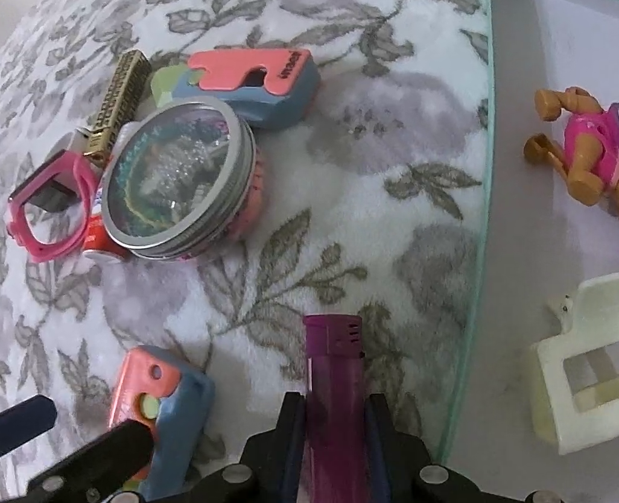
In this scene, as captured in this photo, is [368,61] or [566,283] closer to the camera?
[566,283]

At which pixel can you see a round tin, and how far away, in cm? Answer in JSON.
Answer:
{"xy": [186, 178], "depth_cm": 13.7}

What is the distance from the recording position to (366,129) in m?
0.151

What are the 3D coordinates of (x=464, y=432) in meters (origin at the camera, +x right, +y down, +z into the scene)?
(0.052, 0.060, 0.106)

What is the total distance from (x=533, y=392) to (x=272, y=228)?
116 mm

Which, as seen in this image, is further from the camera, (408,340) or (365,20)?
(365,20)

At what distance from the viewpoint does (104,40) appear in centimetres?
25.6

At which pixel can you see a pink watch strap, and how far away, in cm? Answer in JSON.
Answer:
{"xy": [53, 208], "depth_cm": 19.6}

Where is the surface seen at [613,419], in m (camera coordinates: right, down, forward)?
(0.084, 0.043, 0.068)

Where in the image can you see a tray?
(586,274)

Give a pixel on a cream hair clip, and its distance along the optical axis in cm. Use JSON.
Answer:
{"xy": [608, 383], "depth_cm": 9.4}

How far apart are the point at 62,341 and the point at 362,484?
174 mm

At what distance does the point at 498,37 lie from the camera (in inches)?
5.70

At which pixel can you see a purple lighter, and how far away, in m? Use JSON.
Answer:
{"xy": [333, 425], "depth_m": 0.108}

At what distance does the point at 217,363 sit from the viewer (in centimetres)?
14.1

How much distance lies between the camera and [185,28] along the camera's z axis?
0.712 ft

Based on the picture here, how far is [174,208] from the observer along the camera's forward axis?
13.5 centimetres

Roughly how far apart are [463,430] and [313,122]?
138mm

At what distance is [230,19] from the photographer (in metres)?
0.204

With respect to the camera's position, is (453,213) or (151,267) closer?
(453,213)

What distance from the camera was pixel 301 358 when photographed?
132 mm
